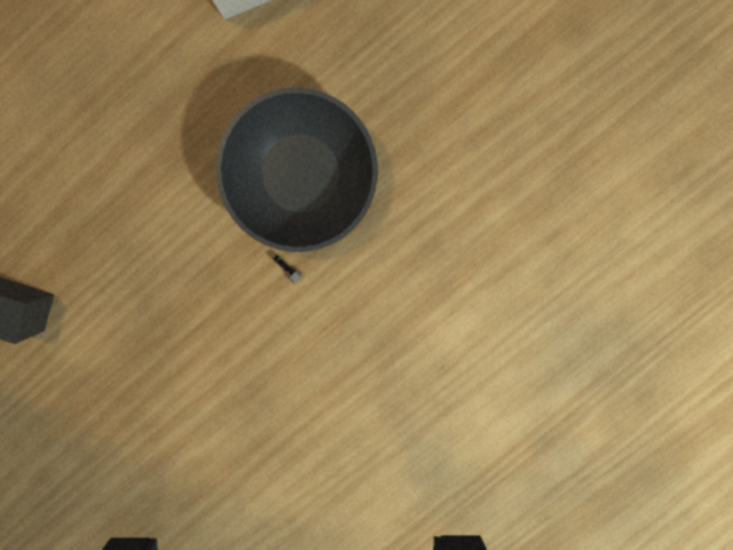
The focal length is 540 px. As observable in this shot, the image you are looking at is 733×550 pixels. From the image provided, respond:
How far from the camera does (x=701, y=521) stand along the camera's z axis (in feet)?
1.257

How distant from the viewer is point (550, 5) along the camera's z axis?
33.0 centimetres

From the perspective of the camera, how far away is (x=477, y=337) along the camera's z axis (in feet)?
1.170

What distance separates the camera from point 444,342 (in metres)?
0.356

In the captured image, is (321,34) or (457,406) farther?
(457,406)

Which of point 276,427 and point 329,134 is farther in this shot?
point 276,427

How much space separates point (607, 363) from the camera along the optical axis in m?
0.364

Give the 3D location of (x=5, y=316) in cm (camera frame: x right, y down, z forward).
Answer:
(-20.9, 2.4, 30.7)

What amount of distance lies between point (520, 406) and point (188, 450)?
223 mm

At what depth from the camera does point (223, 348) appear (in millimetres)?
349

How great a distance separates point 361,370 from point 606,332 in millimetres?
162

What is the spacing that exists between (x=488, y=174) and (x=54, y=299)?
28.5 cm

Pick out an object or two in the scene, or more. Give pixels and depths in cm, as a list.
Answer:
- bolt [291, 272]: 33.8 cm
- bowl [297, 170]: 33.2 cm

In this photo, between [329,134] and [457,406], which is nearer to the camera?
[329,134]

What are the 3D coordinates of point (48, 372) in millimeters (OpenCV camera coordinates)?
(-206, 64, 345)

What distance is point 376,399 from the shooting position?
0.359 meters

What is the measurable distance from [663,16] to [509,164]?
0.125 metres

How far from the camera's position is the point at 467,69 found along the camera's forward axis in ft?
1.091
